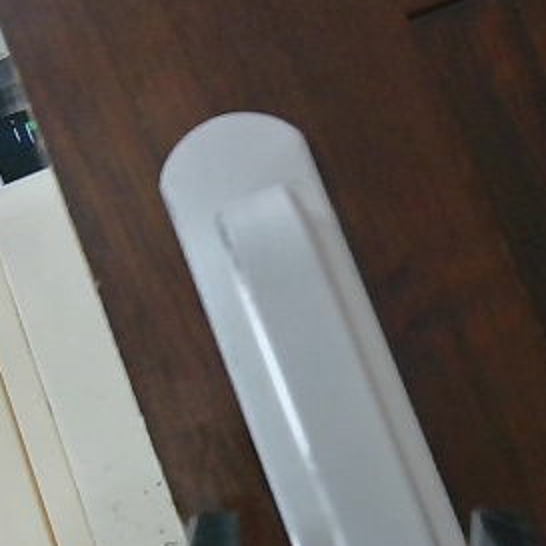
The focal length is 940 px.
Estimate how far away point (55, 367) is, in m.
0.290
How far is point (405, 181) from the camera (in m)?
0.185
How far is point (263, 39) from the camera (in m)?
0.185
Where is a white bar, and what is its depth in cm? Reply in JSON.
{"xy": [367, 517], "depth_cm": 14.2}
